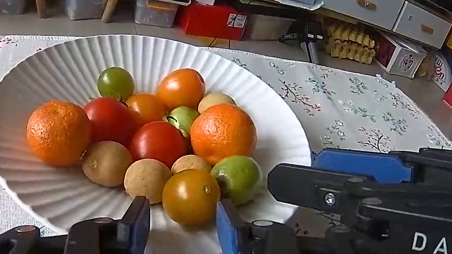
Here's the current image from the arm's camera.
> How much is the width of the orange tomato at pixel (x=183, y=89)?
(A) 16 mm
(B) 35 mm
B
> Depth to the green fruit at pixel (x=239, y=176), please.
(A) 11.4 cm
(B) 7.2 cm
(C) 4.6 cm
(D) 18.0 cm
D
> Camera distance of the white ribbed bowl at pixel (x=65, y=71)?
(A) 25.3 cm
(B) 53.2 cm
A
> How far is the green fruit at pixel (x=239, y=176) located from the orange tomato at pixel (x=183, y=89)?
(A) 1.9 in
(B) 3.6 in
B
